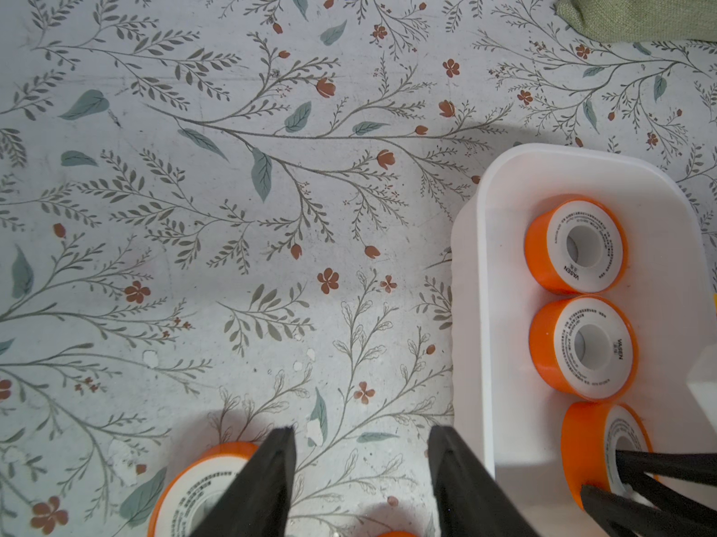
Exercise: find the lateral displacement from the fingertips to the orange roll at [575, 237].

16.0 centimeters right

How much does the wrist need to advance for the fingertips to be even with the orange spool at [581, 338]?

12.0 centimeters

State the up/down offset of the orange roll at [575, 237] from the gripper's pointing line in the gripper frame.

0.1 centimeters up

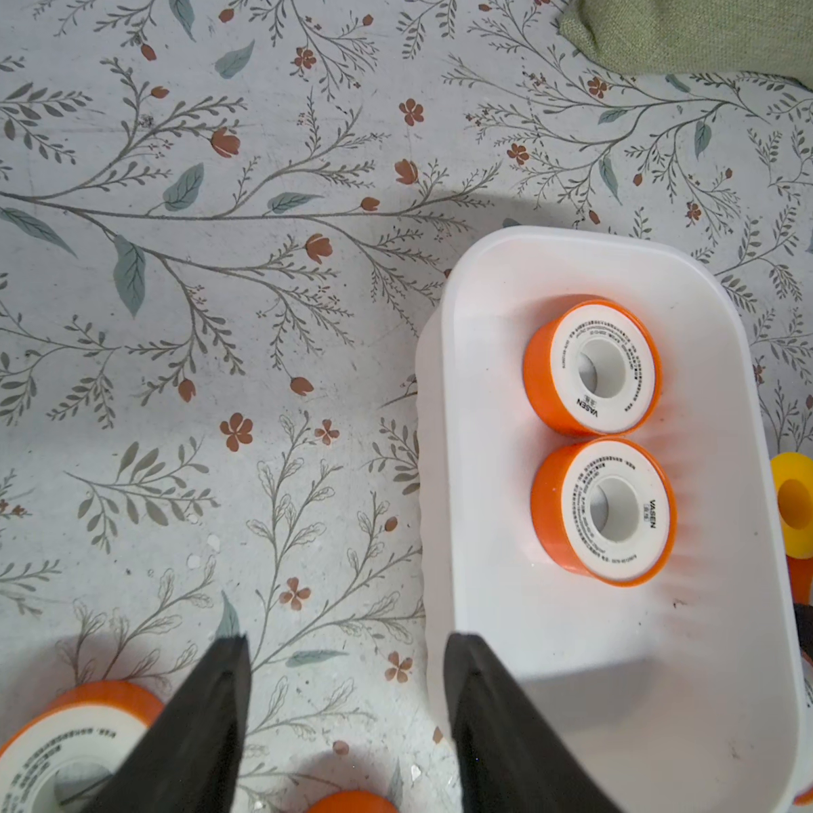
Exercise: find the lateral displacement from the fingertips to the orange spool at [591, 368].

12.9 centimeters right

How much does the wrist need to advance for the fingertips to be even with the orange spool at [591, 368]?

17.3 centimeters

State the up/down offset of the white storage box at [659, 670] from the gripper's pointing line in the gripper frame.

14.1 centimeters down

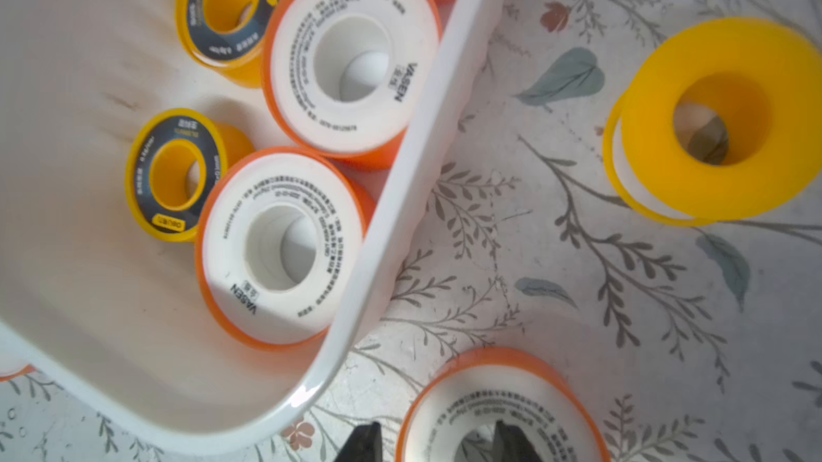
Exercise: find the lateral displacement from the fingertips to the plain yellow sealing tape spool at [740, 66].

9.2 centimeters right

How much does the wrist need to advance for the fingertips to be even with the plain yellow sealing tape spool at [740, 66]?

5.7 centimeters

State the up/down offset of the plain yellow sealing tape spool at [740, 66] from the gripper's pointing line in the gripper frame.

8.6 centimeters up

